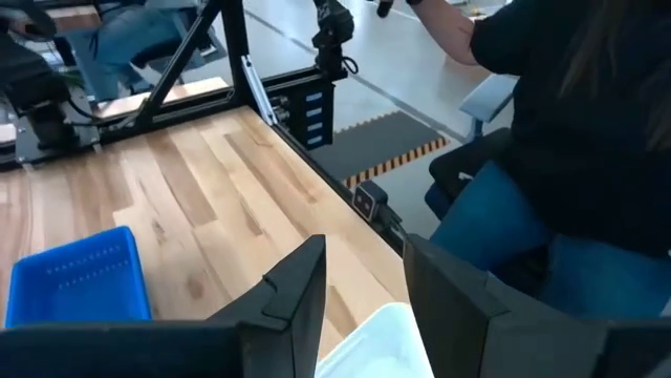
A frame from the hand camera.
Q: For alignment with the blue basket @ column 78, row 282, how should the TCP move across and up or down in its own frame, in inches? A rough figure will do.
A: 13 left, then 7 down
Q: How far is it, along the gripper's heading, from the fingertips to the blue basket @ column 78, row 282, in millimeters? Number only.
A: 247
